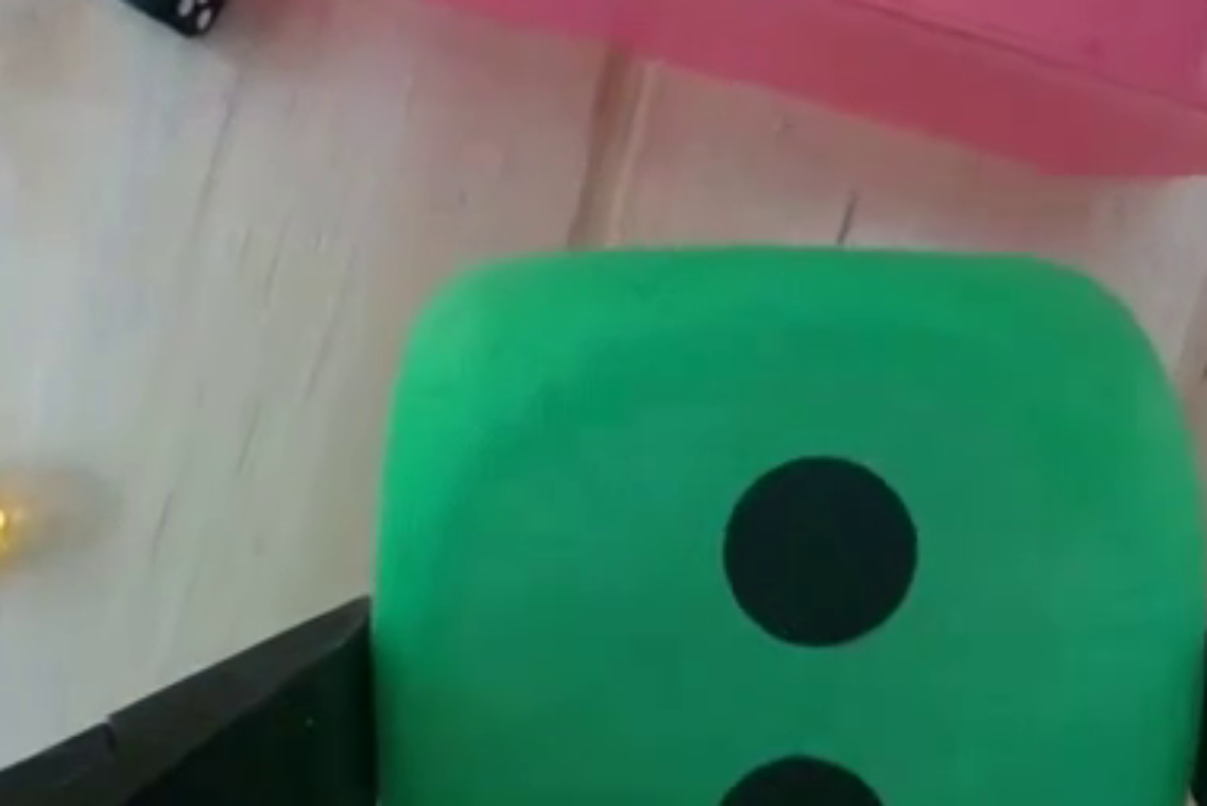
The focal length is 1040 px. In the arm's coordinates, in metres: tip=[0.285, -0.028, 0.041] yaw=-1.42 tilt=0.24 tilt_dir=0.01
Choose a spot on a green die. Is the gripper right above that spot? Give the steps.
Green die: pixel (791, 638)
Spot straight below the gripper: (785, 631)
Gap right in the picture ≈ -0.002 m
Gap up in the picture ≈ 0.004 m
Picture right, in the arm's axes = (cos(yaw), sin(yaw)) = (cos(-1.42), sin(-1.42)) = (0.150, -0.989)
Picture up, in the arm's axes = (-sin(yaw), cos(yaw)) = (0.989, 0.150)
Move = gap right × picture right + gap up × picture up = -0.002 × (0.150, -0.989) + 0.004 × (0.989, 0.150) = (0.004, 0.003) m
New position = tip + move = (0.285, -0.028) + (0.004, 0.003) = (0.289, -0.025) m
Length of the move = √(0.004² + 0.003²) = 0.005 m
Lined up (within 0.02 m)? 0.005 < 0.02, so yes
